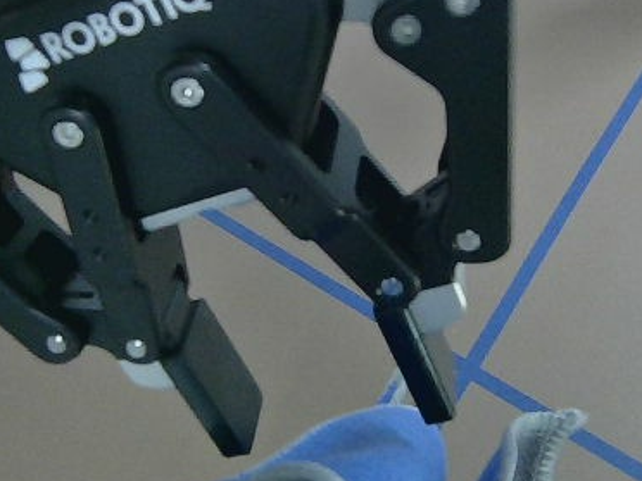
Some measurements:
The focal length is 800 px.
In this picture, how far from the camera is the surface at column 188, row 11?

0.147 m

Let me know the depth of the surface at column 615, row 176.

0.567 m

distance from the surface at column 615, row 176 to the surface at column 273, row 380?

0.280 m

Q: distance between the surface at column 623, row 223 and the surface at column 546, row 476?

0.329 m

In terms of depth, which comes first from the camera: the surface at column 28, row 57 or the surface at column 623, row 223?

the surface at column 28, row 57

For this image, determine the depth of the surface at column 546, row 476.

0.262 m

